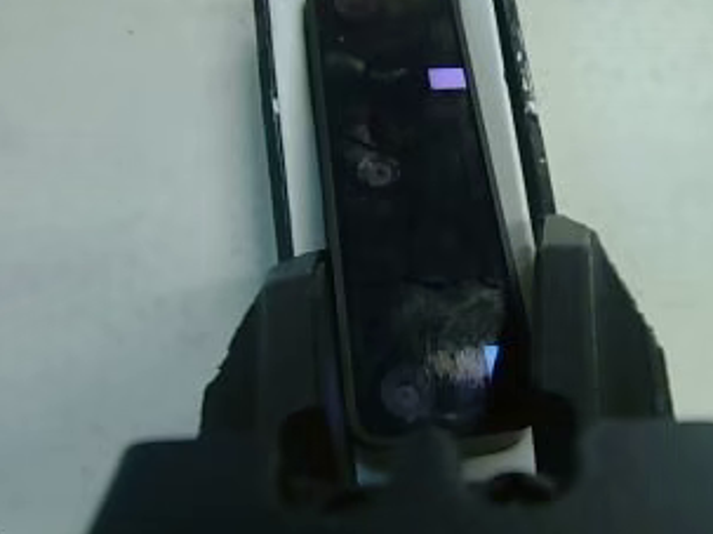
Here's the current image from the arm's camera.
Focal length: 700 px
Prompt: Farther one, the surface at (610, 379) or the surface at (154, 144)?
[A] the surface at (154, 144)
[B] the surface at (610, 379)
Response: A

Prompt: Is the surface at (521, 215) farther from the camera than the surface at (107, 410)?
[A] Yes
[B] No
Response: B

Prompt: What distance separates the surface at (509, 170) from the camera?
[A] 33.4 cm
[B] 19.9 cm
[C] 11.8 cm
Response: C

Prompt: What depth does the camera see the surface at (130, 59) at?
[A] 15.5 cm
[B] 30.7 cm
Response: A

Prompt: How far is the surface at (107, 410) away from the surface at (154, 144)?
[A] 8.0 cm
[B] 5.4 cm
[C] 12.0 cm
Response: B

Prompt: What distance is the surface at (172, 394) from the camera at?
[A] 26.9 cm
[B] 52.1 cm
[C] 13.9 cm
[D] 100.9 cm
Response: C

